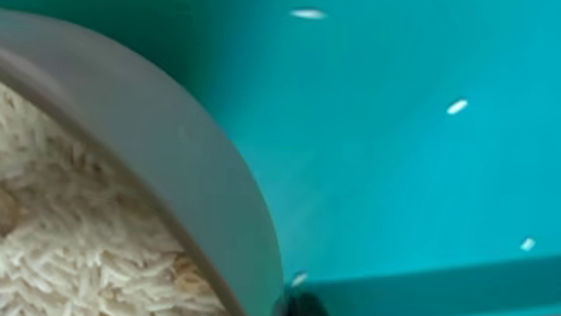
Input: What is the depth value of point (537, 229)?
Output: approx. 193 mm
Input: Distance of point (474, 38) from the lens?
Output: approx. 163 mm
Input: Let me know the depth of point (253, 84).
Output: approx. 161 mm
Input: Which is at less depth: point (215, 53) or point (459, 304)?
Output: point (215, 53)
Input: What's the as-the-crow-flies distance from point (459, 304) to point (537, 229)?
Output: approx. 38 mm
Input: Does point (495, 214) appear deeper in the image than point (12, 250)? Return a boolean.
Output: true
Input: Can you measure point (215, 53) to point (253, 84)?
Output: approx. 14 mm
